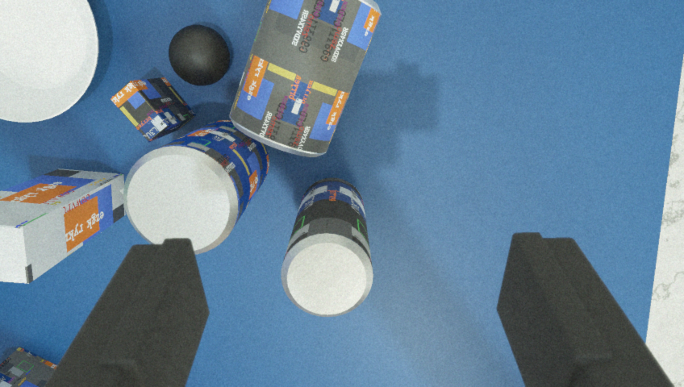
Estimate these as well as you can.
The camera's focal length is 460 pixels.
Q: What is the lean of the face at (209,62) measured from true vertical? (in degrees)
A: ~54°.
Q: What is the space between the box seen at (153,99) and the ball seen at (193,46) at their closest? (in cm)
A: ~1.6 cm.
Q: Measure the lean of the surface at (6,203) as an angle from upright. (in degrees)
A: ~0°.
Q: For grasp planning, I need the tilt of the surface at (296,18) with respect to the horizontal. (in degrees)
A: ~19°.
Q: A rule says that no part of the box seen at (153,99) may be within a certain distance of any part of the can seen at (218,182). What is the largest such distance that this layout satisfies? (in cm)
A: ~1.0 cm.
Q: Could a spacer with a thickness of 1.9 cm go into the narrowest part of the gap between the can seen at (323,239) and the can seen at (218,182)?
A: Yes.
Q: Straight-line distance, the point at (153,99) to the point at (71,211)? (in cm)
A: ~9.3 cm.
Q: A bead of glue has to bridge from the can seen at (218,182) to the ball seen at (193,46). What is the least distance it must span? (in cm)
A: ~2.8 cm.
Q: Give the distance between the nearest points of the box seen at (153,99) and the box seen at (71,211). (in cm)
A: ~6.2 cm.
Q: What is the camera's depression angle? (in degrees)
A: ~74°.
